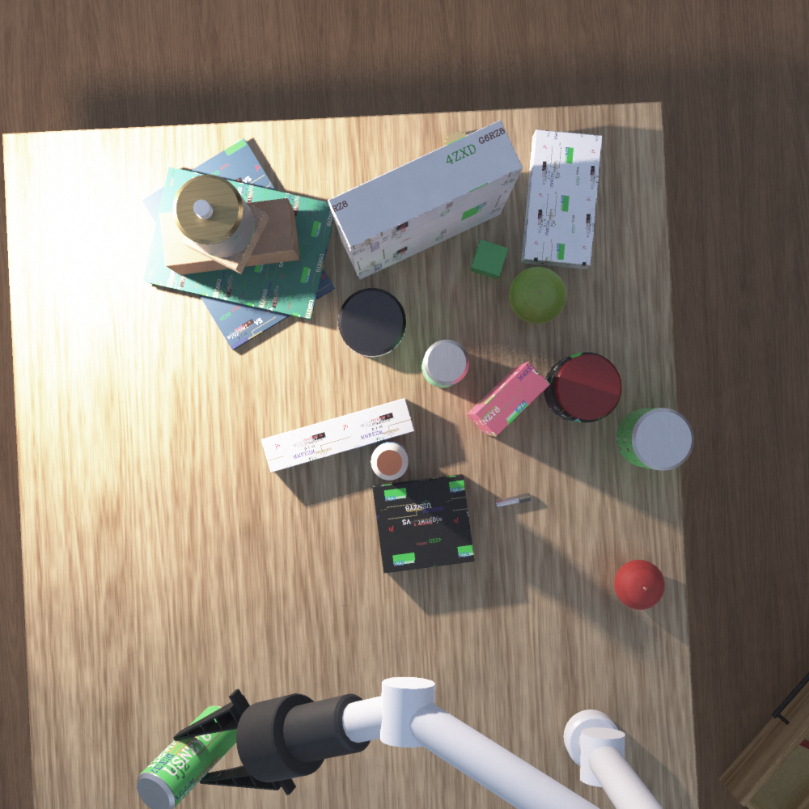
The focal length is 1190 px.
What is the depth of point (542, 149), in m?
1.480
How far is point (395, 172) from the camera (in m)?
1.230
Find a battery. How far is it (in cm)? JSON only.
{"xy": [512, 500], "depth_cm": 150.4}
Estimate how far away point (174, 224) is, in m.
1.407
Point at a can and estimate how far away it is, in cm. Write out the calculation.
Location: (372, 322)
Edges: (372, 288), (372, 356)
Span in pixels = 356 − 288 = 68 px
True span ≈ 8.5 cm
Depth = focal length × true span / span in pixels = 1190 × 8.5 / 68 = 148.8 cm
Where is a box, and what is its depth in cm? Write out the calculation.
Location: (423, 523)
Edges: (377, 529), (468, 517)
Span in pixels = √((468 − 377)² + (529 − 517)²) = 92 px
True span ≈ 11.3 cm
Depth = focal length × true span / span in pixels = 1190 × 11.3 / 92 = 146.2 cm
